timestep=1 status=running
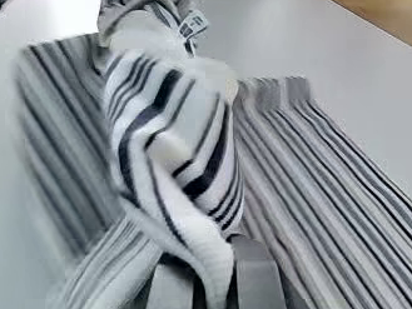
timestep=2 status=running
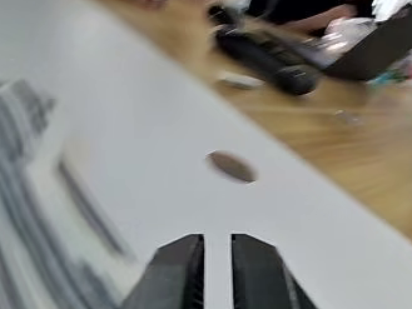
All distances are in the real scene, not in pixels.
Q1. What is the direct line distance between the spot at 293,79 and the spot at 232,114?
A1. Roughly 241 millimeters.

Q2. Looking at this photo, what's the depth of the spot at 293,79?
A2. Roughly 718 millimeters.

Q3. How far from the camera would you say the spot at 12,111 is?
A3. Roughly 318 millimeters.

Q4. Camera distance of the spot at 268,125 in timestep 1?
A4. Roughly 342 millimeters.

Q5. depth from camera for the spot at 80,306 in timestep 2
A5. Roughly 188 millimeters.

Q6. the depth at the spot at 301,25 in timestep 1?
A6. Roughly 589 millimeters.

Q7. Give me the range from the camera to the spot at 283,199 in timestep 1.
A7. Roughly 264 millimeters.

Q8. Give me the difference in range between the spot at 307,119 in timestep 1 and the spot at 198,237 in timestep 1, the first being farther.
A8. Roughly 287 millimeters.

